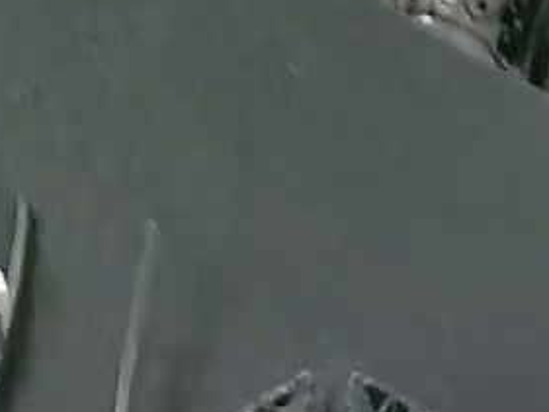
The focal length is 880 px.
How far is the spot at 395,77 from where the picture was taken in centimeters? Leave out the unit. 25.6
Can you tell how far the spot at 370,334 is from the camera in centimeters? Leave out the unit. 21.9
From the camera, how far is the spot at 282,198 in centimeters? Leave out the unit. 22.9
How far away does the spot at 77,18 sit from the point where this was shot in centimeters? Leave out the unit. 23.4
